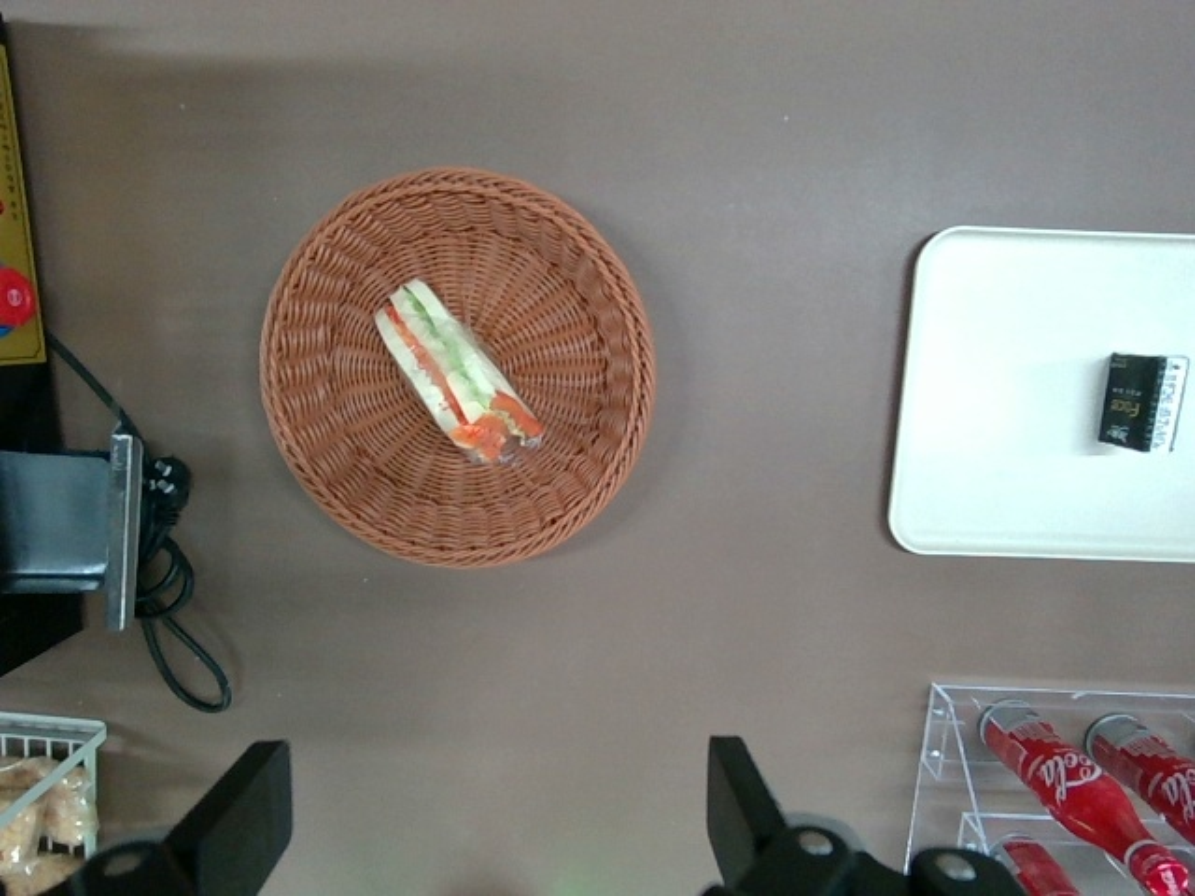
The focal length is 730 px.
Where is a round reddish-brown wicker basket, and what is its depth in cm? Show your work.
Position in the image: (337, 467)
Endpoints: (457, 168), (457, 566)
Apparent size = 566 - 168 = 398 px
True size ≈ 29.7 cm
Distance = focal length × true size / apparent size = 730 × 29.7 / 398 = 54.5 cm
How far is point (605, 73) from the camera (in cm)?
55.0
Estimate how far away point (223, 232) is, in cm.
57.2
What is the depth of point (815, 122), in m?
0.555
